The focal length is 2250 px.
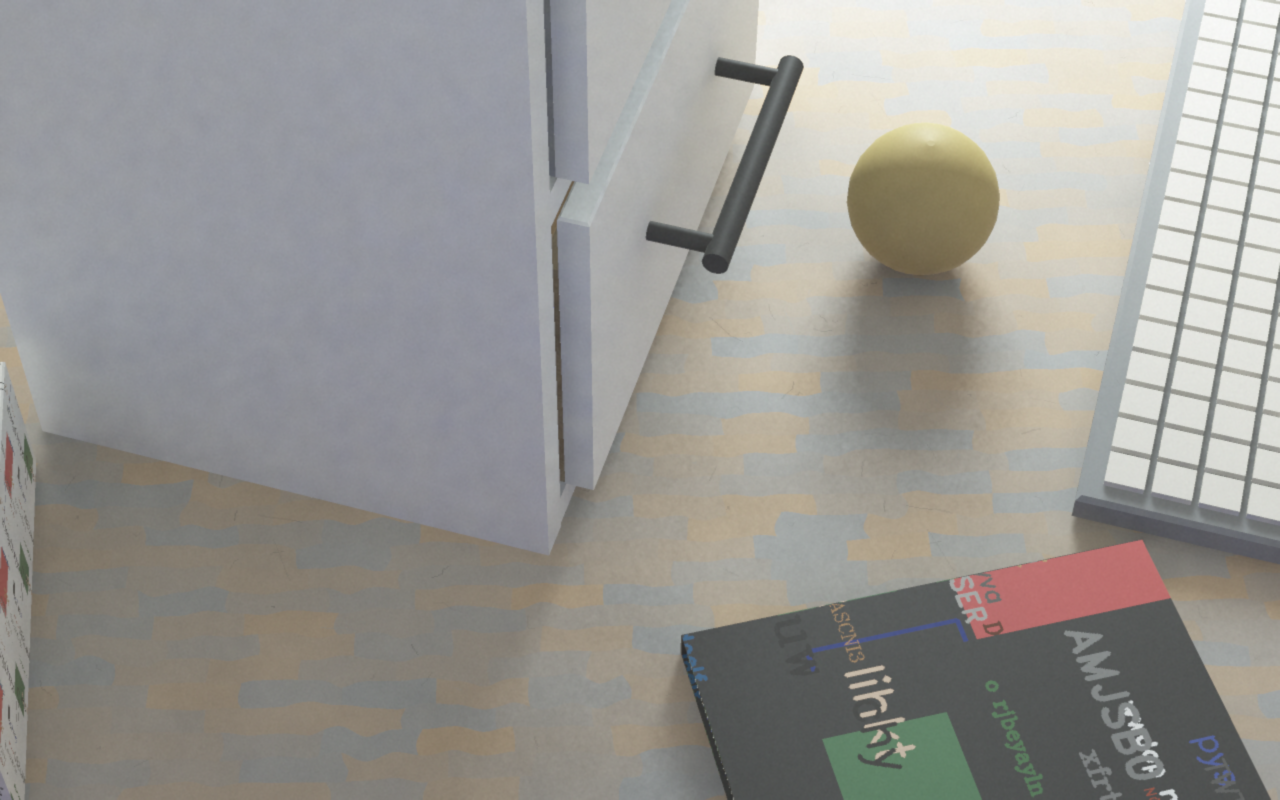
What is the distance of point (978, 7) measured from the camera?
1.123m

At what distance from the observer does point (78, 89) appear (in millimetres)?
776

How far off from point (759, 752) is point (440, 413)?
0.174m

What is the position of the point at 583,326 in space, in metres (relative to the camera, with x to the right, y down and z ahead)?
(-0.021, -0.027, 0.828)

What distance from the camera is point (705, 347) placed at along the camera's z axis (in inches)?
38.34

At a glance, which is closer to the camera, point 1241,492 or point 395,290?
point 395,290

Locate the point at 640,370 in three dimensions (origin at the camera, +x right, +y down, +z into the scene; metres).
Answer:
(0.000, -0.012, 0.940)

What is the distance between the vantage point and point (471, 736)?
84.6 cm

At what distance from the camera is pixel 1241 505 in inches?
35.50

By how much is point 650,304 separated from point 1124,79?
11.91 inches

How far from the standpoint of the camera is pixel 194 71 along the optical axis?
75.2 centimetres

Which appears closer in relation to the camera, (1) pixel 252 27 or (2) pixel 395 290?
(1) pixel 252 27

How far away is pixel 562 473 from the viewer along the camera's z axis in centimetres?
90.1

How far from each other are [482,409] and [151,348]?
13.7cm

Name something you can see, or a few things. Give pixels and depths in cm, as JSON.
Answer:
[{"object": "ball", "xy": [923, 199], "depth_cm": 95.4}]

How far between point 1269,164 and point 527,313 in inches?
16.03

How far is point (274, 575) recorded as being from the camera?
2.932ft

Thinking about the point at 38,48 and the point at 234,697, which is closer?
the point at 38,48
